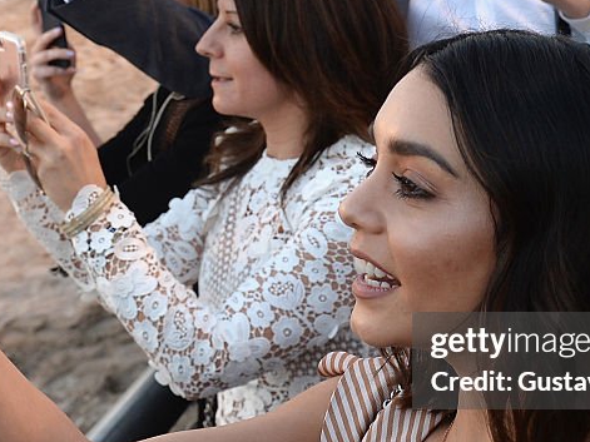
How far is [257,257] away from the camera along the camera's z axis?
8.21ft

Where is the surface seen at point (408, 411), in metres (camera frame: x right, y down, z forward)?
(0.14, 0.24, 1.61)

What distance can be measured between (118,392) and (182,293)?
8.54 feet

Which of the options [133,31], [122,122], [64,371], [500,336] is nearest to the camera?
[500,336]

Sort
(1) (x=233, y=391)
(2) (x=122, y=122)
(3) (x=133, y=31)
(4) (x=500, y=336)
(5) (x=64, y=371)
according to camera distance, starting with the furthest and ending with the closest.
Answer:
(2) (x=122, y=122) → (5) (x=64, y=371) → (3) (x=133, y=31) → (1) (x=233, y=391) → (4) (x=500, y=336)

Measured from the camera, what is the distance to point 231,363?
7.47ft

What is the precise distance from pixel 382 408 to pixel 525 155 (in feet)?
1.28

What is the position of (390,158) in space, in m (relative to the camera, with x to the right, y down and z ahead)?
(0.12, -0.08, 1.57)

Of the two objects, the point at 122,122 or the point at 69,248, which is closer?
the point at 69,248

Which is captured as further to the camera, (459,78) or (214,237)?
(214,237)

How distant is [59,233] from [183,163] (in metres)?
0.73

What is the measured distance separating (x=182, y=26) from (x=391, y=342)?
1.91m

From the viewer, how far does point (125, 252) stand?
2.30m

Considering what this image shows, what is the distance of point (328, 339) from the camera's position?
235 cm

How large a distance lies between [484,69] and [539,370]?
36cm

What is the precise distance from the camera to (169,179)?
3299 millimetres

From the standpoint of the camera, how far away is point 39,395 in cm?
162

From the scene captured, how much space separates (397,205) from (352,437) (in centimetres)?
31

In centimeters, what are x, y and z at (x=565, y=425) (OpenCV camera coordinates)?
(31, 23, 145)

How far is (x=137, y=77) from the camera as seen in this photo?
367 inches

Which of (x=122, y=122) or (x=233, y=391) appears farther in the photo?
(x=122, y=122)

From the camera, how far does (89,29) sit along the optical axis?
314 centimetres

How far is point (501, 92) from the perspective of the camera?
150 cm
